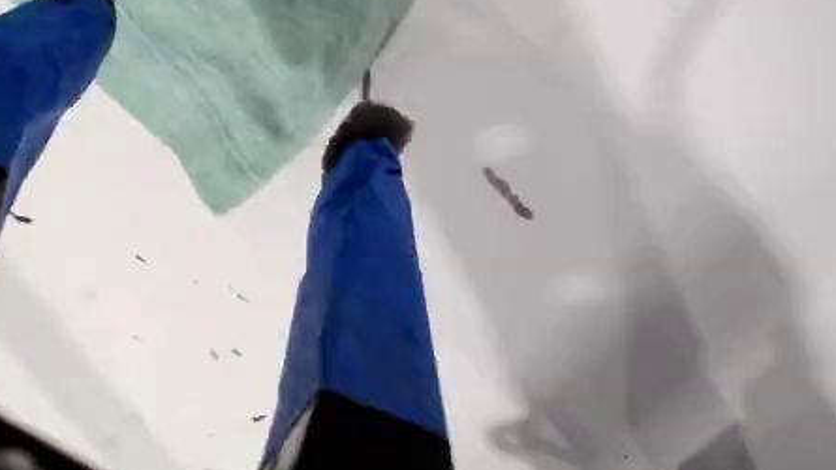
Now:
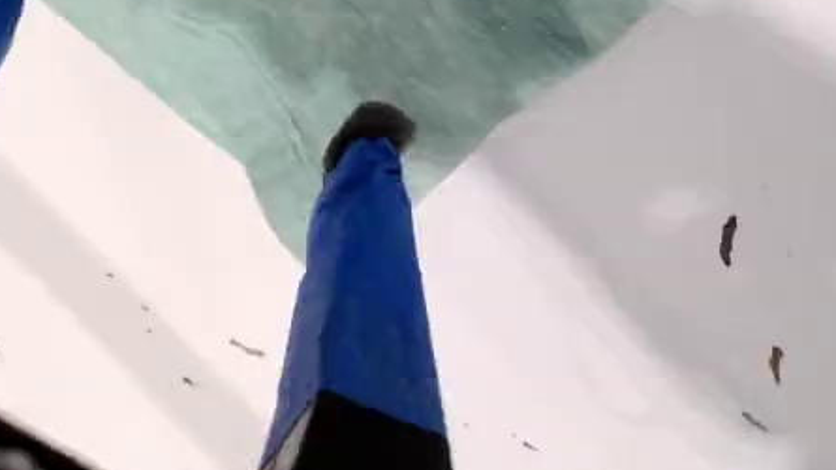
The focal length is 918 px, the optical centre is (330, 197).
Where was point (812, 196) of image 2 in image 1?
[429, 25]
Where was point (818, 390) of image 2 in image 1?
[451, 212]
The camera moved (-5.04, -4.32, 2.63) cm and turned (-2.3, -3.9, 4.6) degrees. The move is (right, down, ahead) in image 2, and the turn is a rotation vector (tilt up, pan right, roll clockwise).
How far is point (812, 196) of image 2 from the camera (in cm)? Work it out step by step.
Same point in image 1: (429, 25)
Lens distortion: small
With the camera's turn undone = (429, 25) rotated by (2.3, 3.9, -4.6) degrees = (478, -25)
Disparity in x = 478 − 812 = -334 px
Pixels from centre = 478 − 330 = 148 px
Depth = (focal length × move right − pixels from centre × move ahead) ÷ disparity = (918 × (-5.04) − 148 × 2.63) ÷ (-334) = (-4626.72 − 389.24) ÷ (-334) = -5015.96 ÷ (-334) = 15.0 cm
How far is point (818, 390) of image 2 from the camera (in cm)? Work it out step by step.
Same point in image 1: (451, 212)
Lens distortion: small
With the camera's turn undone = (451, 212) rotated by (2.3, 3.9, -4.6) degrees = (515, 163)
Disparity in x = 515 − 818 = -303 px
Pixels from centre = 515 − 330 = 185 px
Depth = (focal length × move right − pixels from centre × move ahead) ÷ disparity = (918 × (-5.04) − 185 × 2.63) ÷ (-303) = (-4626.72 − 486.55) ÷ (-303) = -5113.27 ÷ (-303) = 16.9 cm
